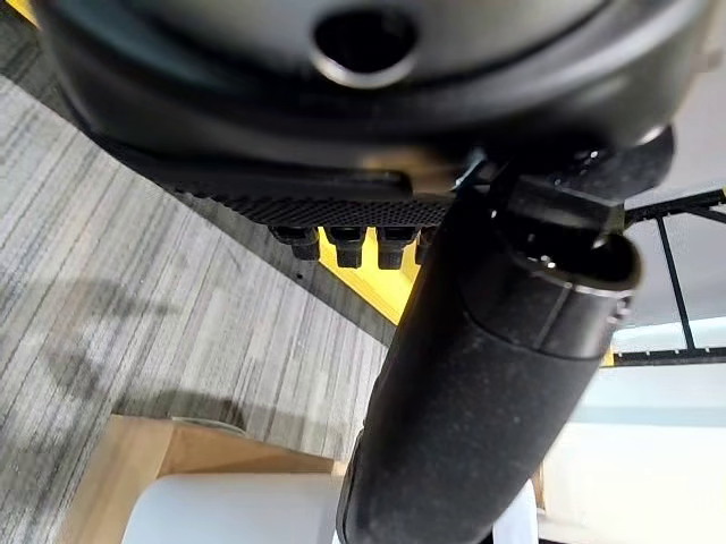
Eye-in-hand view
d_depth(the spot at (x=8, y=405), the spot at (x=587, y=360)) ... 31.3 centimeters
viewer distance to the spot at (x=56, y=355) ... 41.5 centimeters
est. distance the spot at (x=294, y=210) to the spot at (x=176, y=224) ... 56.7 centimeters
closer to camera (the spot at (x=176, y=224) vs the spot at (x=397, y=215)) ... the spot at (x=397, y=215)
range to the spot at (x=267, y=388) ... 66.7 centimeters
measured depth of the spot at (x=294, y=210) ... 8.6 centimeters
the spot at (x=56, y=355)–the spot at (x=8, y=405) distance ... 6.6 centimeters
